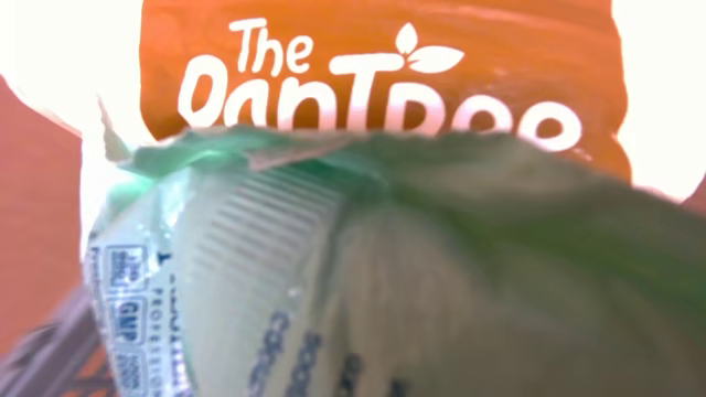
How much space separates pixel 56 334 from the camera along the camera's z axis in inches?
9.11
